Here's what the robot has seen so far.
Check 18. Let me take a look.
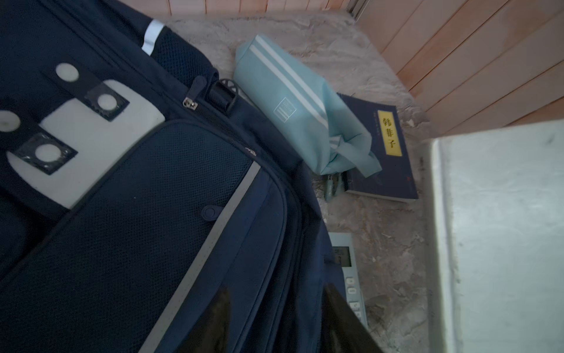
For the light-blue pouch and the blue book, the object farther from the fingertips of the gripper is the blue book.
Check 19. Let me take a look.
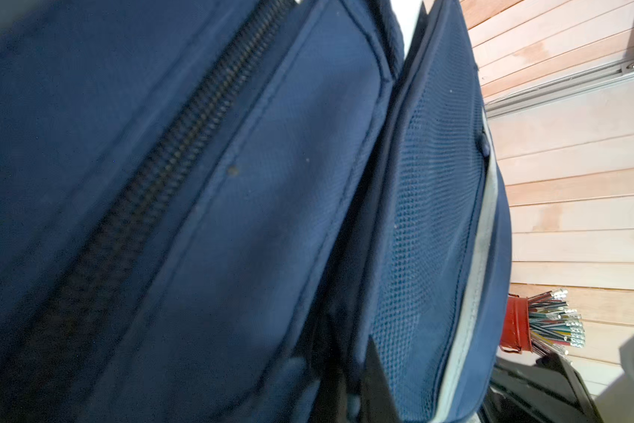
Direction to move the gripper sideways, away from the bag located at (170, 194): right.
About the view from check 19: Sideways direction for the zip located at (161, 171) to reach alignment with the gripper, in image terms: right.
